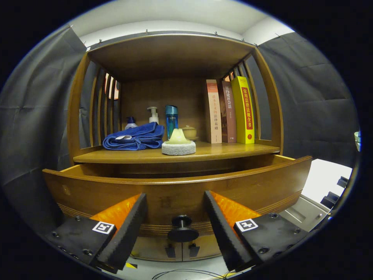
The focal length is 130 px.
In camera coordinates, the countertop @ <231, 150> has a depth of 11 in.
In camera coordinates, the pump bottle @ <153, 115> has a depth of 22 in.
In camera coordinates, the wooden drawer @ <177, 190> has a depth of 6 in.
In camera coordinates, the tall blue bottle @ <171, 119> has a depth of 22 in.
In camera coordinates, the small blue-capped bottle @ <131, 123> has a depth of 22 in.
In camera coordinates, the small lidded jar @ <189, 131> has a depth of 21 in.
